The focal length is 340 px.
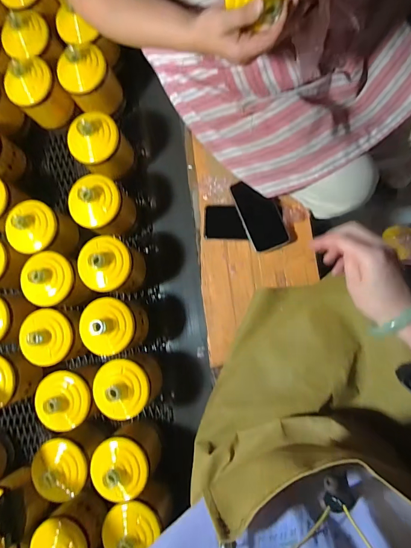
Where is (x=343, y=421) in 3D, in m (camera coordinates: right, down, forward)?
(0.216, 0.230, 0.528)

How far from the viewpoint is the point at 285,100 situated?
22.63 inches

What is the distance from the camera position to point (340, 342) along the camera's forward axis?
0.566 metres

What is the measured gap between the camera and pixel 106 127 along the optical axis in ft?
2.078

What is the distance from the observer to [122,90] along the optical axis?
73.9cm

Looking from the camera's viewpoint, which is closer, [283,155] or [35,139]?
[283,155]

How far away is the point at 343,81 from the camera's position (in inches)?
24.28

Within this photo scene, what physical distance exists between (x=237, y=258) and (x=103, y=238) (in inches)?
10.73

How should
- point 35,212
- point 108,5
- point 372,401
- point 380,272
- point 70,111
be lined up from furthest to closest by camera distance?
point 70,111 → point 35,212 → point 372,401 → point 108,5 → point 380,272

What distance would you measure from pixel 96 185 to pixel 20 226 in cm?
15.4

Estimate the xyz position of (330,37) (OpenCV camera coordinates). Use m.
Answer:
(0.215, -0.406, 0.580)

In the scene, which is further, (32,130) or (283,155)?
(32,130)

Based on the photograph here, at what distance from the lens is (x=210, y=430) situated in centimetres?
55.1

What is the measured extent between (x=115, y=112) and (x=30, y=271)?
0.388m

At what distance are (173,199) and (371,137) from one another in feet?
1.325

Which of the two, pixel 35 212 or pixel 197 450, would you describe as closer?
pixel 197 450

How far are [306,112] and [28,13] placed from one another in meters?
0.589

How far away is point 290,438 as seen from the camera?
1.539 ft

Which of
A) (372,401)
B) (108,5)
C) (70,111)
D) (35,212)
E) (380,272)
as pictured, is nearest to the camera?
(380,272)

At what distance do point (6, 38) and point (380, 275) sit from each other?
834mm

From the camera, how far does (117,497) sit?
58.3 centimetres

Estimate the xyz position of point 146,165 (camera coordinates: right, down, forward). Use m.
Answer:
(-0.136, -0.247, 0.772)

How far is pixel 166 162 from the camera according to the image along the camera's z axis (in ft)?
2.514
